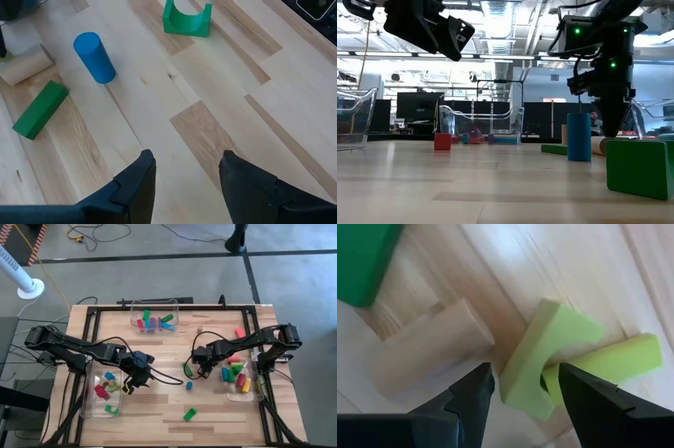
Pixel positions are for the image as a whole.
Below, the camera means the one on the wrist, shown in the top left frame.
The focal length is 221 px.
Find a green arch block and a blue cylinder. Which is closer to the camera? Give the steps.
Green arch block: at (187, 18), depth ≈ 29.7 cm
Blue cylinder: at (94, 57), depth ≈ 23.7 cm
Compare the depths: 23.7 < 29.7
Answer: blue cylinder
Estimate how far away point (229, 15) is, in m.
0.31
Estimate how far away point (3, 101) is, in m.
0.29
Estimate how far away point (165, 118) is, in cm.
26.1
